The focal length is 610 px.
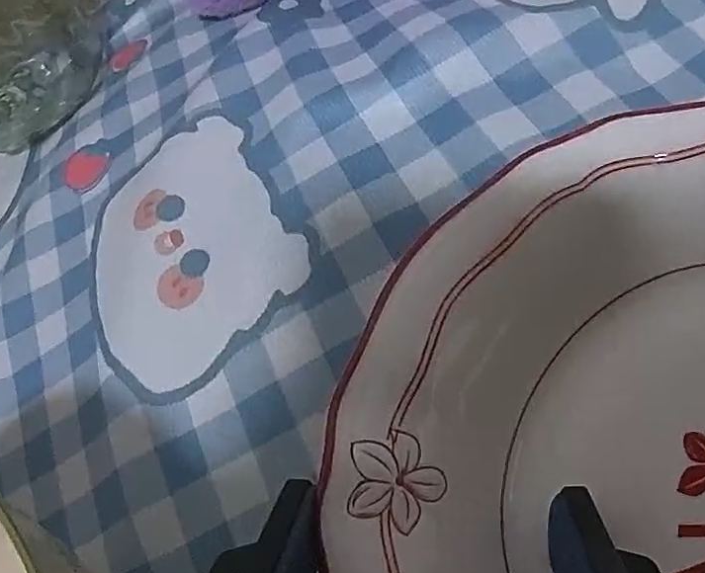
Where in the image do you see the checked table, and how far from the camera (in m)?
[272, 126], 0.212 m

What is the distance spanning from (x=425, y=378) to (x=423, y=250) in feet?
0.088

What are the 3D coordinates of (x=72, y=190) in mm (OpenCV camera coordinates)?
(-121, -43, 241)

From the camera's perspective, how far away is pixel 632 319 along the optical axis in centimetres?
13.0

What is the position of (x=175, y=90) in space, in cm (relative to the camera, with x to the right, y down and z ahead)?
(-7.8, -8.6, 24.8)

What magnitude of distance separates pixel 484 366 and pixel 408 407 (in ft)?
0.063

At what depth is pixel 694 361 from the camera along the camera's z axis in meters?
0.123

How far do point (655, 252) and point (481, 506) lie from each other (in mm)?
71

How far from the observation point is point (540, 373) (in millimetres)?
129

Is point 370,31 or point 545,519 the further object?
point 370,31

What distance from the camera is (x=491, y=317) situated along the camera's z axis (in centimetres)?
12.6

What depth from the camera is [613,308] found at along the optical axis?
131mm

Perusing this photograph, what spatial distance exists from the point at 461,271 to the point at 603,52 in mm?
109

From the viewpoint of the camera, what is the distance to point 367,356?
0.398 ft

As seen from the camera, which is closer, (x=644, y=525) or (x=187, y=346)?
(x=644, y=525)

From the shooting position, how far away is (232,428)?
0.535ft

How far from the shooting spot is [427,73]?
0.650 feet
